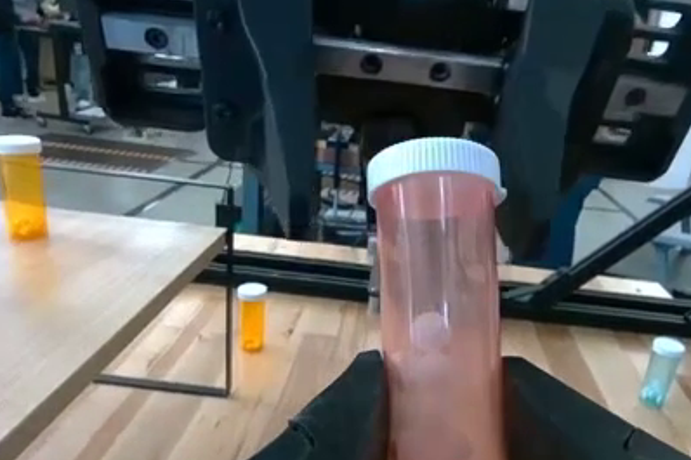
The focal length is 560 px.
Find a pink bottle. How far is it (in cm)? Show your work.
Pixel: (434, 176)
Opposite edges: (382, 320), (498, 318)
Span in pixels = √((498 − 382)² + (320 − 318)²) = 116 px
Real span ≈ 2.1 cm
Distance = focal length × real span ÷ span in pixels = 560 × 2.1 ÷ 116 = 10.1 cm
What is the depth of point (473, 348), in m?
0.10
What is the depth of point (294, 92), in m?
0.12
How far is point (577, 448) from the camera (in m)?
0.07
